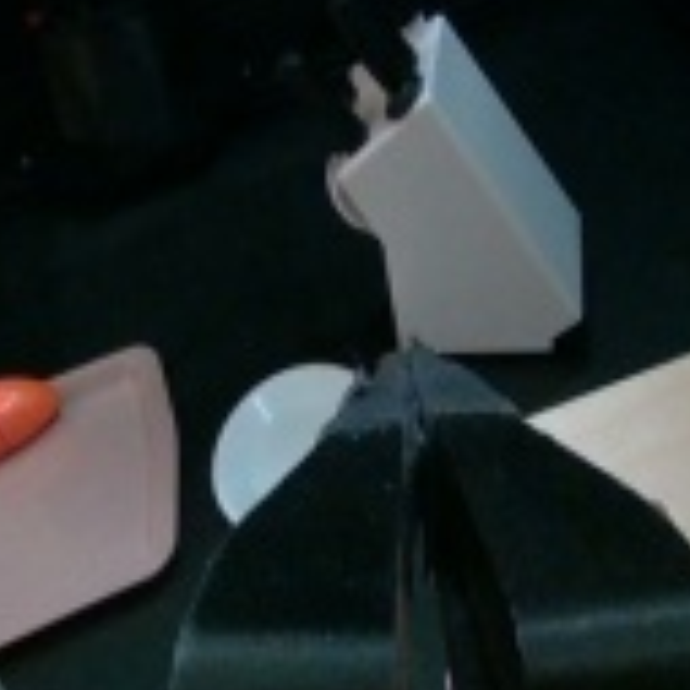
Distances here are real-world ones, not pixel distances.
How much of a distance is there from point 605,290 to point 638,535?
0.458 m

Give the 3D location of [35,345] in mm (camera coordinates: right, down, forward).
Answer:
(-224, -1, 627)

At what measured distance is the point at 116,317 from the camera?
623 millimetres

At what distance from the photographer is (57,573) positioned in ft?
1.574

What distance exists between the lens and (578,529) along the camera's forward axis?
3.49 inches

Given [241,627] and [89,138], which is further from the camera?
[89,138]

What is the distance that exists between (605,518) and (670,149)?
0.562 m

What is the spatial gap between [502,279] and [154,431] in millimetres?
221

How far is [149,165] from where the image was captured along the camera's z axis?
72.1 centimetres

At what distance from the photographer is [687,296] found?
506 mm

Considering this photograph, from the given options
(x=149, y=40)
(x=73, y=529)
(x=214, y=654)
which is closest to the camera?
(x=214, y=654)

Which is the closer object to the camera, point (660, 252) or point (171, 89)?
point (660, 252)

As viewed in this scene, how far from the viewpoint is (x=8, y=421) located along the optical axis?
1.768 ft

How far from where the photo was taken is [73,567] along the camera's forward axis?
47.8 cm

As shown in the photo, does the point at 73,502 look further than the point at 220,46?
No

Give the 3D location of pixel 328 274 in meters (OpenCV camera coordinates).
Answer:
(-0.011, -0.037, 0.596)

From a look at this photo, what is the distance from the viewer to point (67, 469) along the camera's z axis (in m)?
0.531

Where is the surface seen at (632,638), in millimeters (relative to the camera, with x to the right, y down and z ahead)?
(25, 19, 74)

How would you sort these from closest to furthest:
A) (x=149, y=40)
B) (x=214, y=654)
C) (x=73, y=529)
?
(x=214, y=654) < (x=73, y=529) < (x=149, y=40)

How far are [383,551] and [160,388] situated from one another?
47.5cm

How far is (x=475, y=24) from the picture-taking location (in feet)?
2.581

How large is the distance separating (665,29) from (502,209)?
33.7cm
